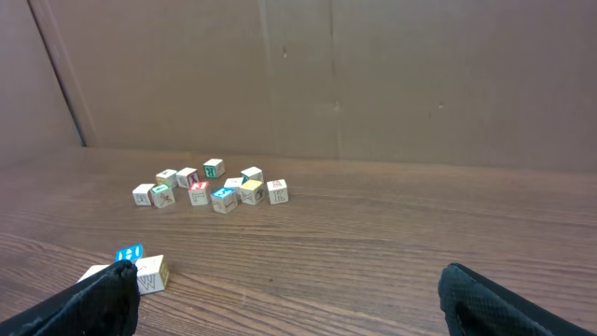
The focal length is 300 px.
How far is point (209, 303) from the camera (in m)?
0.33
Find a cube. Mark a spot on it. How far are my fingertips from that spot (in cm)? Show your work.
Where the fingertips would meet: at (295, 278), depth: about 9.5 cm
Cube: at (276, 186), depth: about 50.4 cm
Ahead = object depth - fingertip depth = 50.4 - 9.5 = 40.9 cm
Right of the fingertips: about -3.2 cm
Down from the fingertips: about -0.3 cm
Distance = sqrt(ahead^2 + right^2 + down^2) = sqrt(40.9^2 + (-3.2)^2 + (-0.3)^2) = 41.0 cm
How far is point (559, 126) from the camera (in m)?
0.49
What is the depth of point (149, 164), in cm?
73.9
